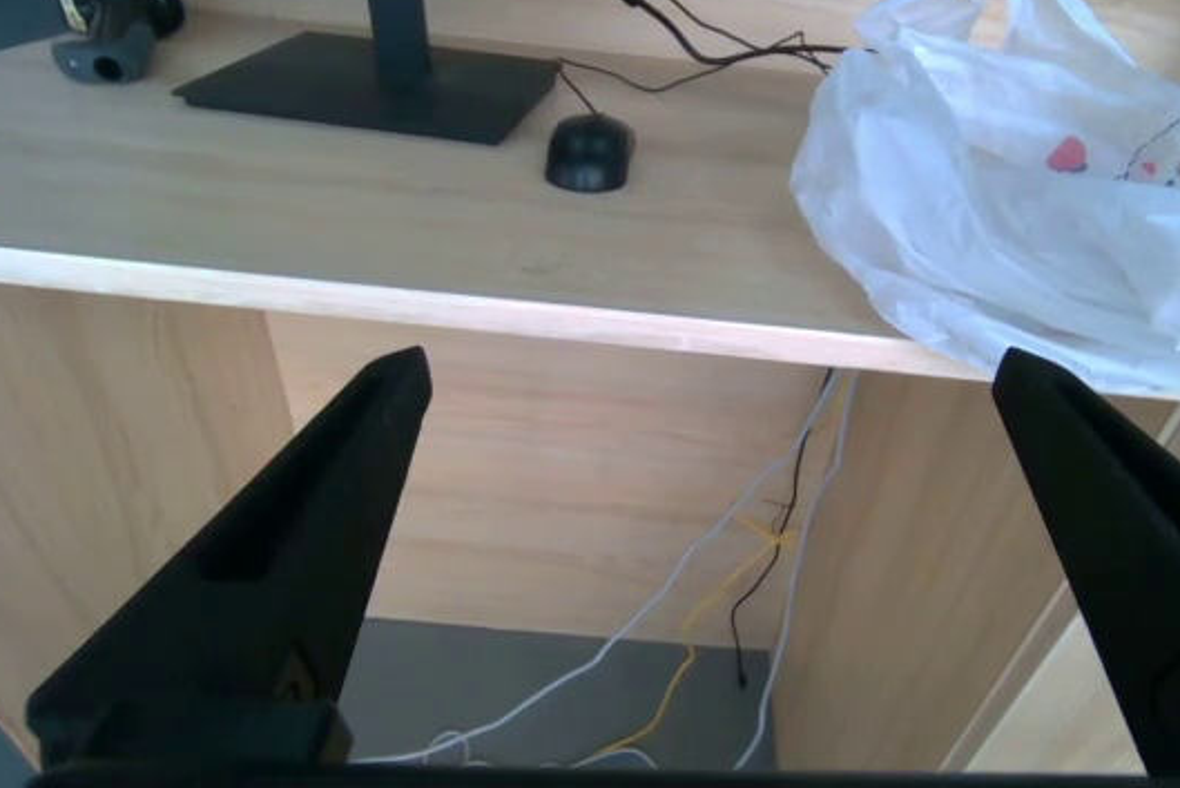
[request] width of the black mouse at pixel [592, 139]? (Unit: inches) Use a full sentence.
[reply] For the black mouse at pixel [592, 139], the width is 1.9 inches.
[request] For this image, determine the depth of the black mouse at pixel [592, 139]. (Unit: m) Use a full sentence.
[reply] The black mouse at pixel [592, 139] appears at a camera distance of 0.413 meters.
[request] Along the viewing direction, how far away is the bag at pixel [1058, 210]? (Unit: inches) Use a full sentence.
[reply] The bag at pixel [1058, 210] sits 9.7 inches from the camera.
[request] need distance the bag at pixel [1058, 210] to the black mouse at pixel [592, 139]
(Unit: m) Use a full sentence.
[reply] The straight-line distance between the bag at pixel [1058, 210] and the black mouse at pixel [592, 139] is 0.257 meters.
